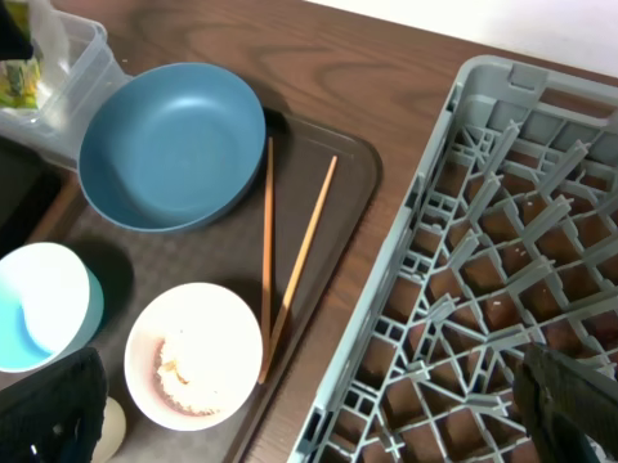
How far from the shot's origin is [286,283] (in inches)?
16.11

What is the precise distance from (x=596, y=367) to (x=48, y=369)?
38.9 centimetres

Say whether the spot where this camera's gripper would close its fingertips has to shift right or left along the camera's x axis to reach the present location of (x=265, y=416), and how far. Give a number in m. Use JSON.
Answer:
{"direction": "left", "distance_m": 0.037}

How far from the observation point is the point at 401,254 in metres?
0.354

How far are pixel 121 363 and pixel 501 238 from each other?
1.262 feet

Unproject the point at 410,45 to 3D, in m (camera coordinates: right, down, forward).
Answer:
(0.122, -0.224, 0.502)

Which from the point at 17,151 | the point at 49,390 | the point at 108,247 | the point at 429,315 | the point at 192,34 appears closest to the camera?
the point at 49,390

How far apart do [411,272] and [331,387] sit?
0.149 meters

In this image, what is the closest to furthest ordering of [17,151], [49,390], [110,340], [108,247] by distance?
[49,390]
[110,340]
[108,247]
[17,151]

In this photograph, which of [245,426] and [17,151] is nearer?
[245,426]

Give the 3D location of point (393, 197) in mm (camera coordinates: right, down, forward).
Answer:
(87, -35, 433)

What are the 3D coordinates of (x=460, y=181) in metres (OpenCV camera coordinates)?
(0.152, -0.050, 0.420)

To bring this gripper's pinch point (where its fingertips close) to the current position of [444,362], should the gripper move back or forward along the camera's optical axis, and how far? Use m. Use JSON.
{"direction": "forward", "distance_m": 0.257}

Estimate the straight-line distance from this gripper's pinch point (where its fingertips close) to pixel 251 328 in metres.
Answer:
0.271

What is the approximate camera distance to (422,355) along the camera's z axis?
0.363 meters

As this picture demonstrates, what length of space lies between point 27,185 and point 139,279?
196mm

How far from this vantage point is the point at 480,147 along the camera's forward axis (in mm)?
425

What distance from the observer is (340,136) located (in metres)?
0.456

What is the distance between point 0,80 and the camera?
375 millimetres

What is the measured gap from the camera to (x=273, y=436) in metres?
0.365

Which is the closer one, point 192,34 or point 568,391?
point 568,391

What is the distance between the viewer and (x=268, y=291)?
0.402m

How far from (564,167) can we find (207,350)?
13.83 inches

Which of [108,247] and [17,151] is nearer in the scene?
[108,247]

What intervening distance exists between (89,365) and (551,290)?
15.47 inches

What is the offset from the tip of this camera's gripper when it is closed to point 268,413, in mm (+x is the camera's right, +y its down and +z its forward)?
(-35, 128, 277)

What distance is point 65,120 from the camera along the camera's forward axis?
422mm
